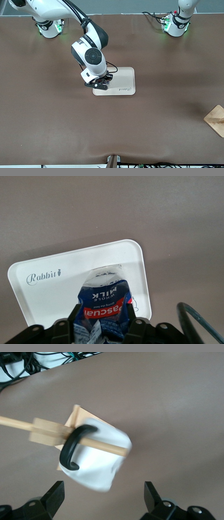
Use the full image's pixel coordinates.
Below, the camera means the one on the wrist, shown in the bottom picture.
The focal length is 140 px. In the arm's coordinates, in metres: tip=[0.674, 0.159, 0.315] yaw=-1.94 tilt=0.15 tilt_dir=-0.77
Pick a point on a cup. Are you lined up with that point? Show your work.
Cup: pixel (99, 460)
Going straight down, the gripper lands at: (104, 481)
Gap right in the picture ≈ -0.006 m
Gap up in the picture ≈ 0.032 m
Picture right, in the arm's axes = (cos(yaw), sin(yaw)) = (cos(-1.94), sin(-1.94)) = (-0.361, -0.933)
Picture up, in the arm's axes = (-sin(yaw), cos(yaw)) = (0.933, -0.361)
Move = gap right * picture right + gap up * picture up = -0.006 * (-0.361, -0.933) + 0.032 * (0.933, -0.361) = (0.032, -0.006) m
New position = tip + move = (0.674, 0.159) + (0.032, -0.006) = (0.706, 0.153) m
Length of the move = sqrt(0.032^2 + (-0.006)^2) = 0.033 m
Lined up (within 0.02 m)? 0.033 >= 0.02, so no
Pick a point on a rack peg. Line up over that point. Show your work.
Rack peg: pixel (105, 444)
Going straight down, the gripper lands at: (104, 481)
Gap right in the picture ≈ 0.002 m
Gap up in the picture ≈ 0.053 m
Picture right, in the arm's axes = (cos(yaw), sin(yaw)) = (cos(-1.94), sin(-1.94)) = (-0.361, -0.933)
Picture up, in the arm's axes = (-sin(yaw), cos(yaw)) = (0.933, -0.361)
Move = gap right * picture right + gap up * picture up = 0.002 * (-0.361, -0.933) + 0.053 * (0.933, -0.361) = (0.049, -0.021) m
New position = tip + move = (0.674, 0.159) + (0.049, -0.021) = (0.723, 0.138) m
Length of the move = sqrt(0.049^2 + (-0.021)^2) = 0.053 m
Already lined up (within 0.02 m)? 0.053 >= 0.02, so no
